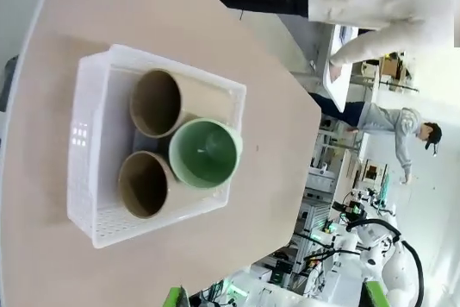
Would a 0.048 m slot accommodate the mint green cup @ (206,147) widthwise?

No

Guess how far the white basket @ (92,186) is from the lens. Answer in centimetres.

About 27.5 cm from the camera.

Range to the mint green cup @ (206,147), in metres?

Maybe 0.397 m.

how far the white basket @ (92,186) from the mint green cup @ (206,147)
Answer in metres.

I'd say 0.162 m.

